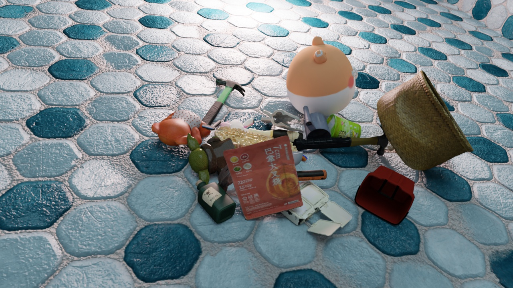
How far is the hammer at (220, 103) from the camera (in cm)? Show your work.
Opposite edges: (224, 79), (209, 124)
Actual span across the line of sight ≈ 17.8 cm
Span in pixels = √((224 − 209)² + (124 − 79)²) = 47 px
Focal length ≈ 370 px
Distance = focal length × actual span / span in pixels = 370 × 17.8 / 47 = 140.1 cm
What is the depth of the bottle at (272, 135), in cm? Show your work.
Opposite edges: (247, 130), (302, 138)
Actual span across the line of sight ≈ 18.7 cm
Span in pixels = √((302 − 247)² + (138 − 130)²) = 56 px
Distance = focal length × actual span / span in pixels = 370 × 18.7 / 56 = 123.6 cm
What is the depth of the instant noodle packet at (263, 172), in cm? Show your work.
Opposite edges: (255, 143), (273, 213)
Actual span across the line of sight ≈ 18.3 cm
Span in pixels = √((273 − 255)² + (213 − 143)²) = 72 px
Distance = focal length × actual span / span in pixels = 370 × 18.3 / 72 = 94.0 cm
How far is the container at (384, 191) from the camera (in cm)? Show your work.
Opposite edges: (361, 182), (410, 208)
Actual span across the line of sight ≈ 15.6 cm
Span in pixels = √((410 − 361)² + (208 − 182)²) = 55 px
Distance = focal length × actual span / span in pixels = 370 × 15.6 / 55 = 104.9 cm
